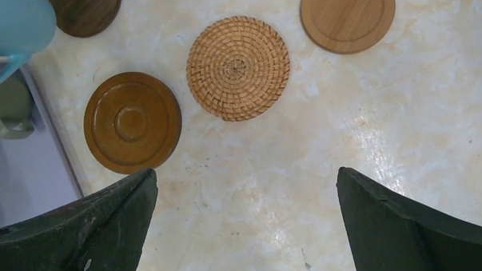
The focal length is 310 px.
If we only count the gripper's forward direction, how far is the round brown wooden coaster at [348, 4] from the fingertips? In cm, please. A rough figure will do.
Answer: Roughly 21 cm
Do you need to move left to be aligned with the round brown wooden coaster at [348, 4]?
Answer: No
